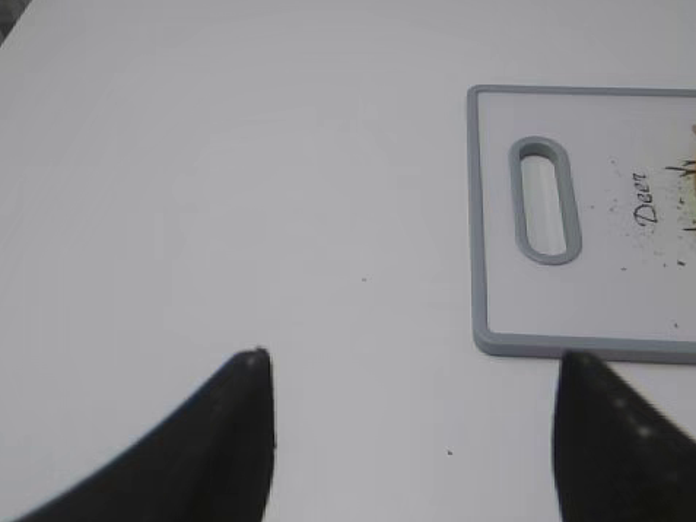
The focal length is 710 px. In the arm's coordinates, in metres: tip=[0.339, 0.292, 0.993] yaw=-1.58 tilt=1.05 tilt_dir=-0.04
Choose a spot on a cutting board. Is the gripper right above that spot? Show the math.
Cutting board: pixel (598, 257)
Going straight down, the gripper lands: below the picture
Gap right in the picture ~ 0.129 m
Gap up in the picture ~ 0.207 m
Picture right, in the arm's axes = (cos(yaw), sin(yaw)) = (cos(-1.58), sin(-1.58)) = (-0.009, -1.000)
Picture up, in the arm's axes = (-sin(yaw), cos(yaw)) = (1.000, -0.009)
Move = gap right * picture right + gap up * picture up = 0.129 * (-0.009, -1.000) + 0.207 * (1.000, -0.009) = (0.206, -0.131) m
Target = tip + move = (0.339, 0.292) + (0.206, -0.131) = (0.545, 0.161) m
Distance to move = sqrt(0.206**2 + (-0.131)**2) = 0.244 m
Lined up (within 0.02 m)? 0.244 >= 0.02, so no
